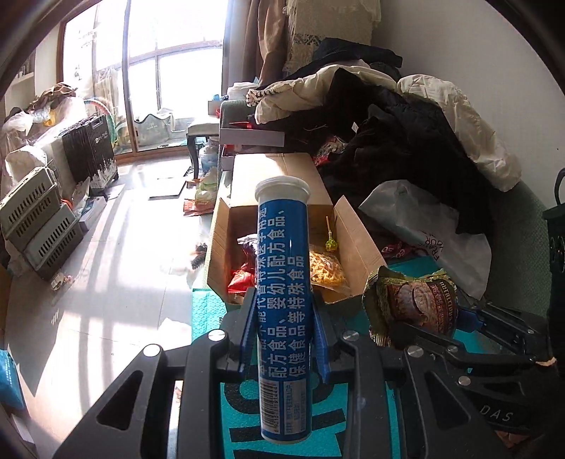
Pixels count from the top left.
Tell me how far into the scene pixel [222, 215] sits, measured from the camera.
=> 39.4 cm
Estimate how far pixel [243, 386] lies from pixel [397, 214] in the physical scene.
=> 46.8 cm
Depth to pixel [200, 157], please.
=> 144.9 cm
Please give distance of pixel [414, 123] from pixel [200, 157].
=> 146.1 cm
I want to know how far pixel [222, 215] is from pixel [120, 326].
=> 73.3 cm
